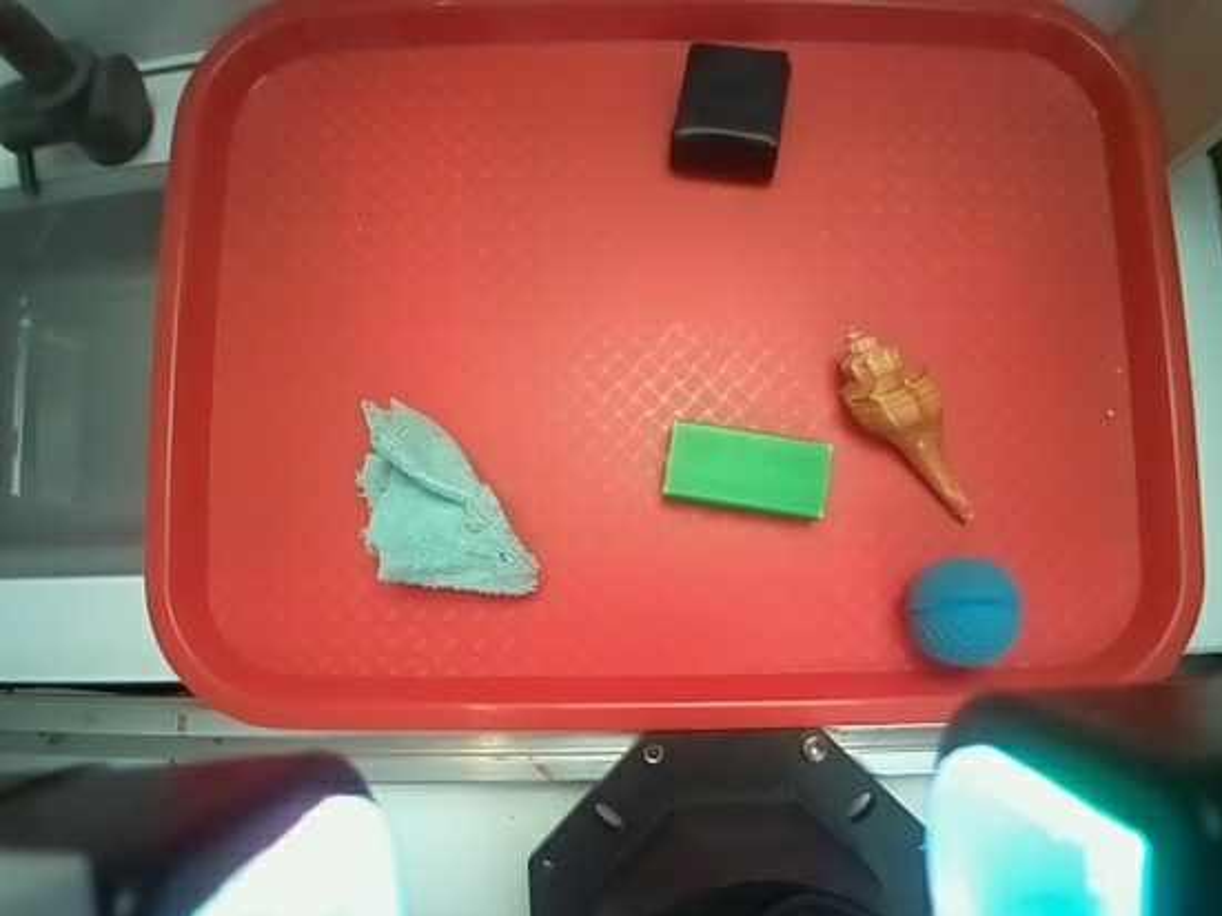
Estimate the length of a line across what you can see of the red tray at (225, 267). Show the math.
Physical size: about 41.0 cm
Opposite edges: (156, 364), (1185, 364)
Size in the image = 1185 - 156 = 1029 px
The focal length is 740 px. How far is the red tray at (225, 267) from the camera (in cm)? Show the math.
Distance = focal length * physical size / size in the image = 740 * 41.0 / 1029 = 29.5 cm
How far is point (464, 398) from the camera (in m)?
0.287
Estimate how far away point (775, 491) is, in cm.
27.2
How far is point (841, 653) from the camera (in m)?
0.283
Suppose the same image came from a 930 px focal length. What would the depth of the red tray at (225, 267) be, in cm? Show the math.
Distance = focal length * physical size / size in the image = 930 * 41.0 / 1029 = 37.1 cm
